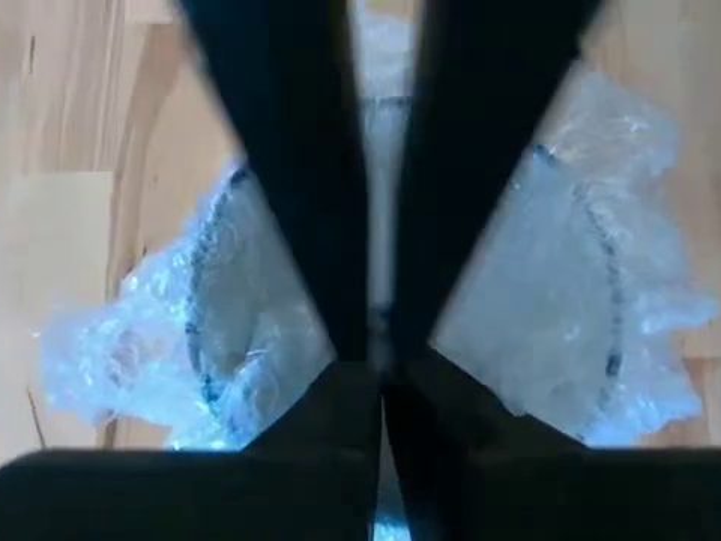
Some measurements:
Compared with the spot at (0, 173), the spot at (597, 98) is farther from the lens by 1.3 in.
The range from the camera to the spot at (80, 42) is 8.1 in.
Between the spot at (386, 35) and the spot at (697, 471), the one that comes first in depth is the spot at (697, 471).
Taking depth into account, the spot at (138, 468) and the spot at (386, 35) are 8.6 in apart.
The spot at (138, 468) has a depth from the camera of 1.3 in.
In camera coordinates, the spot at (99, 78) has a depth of 8.0 in.
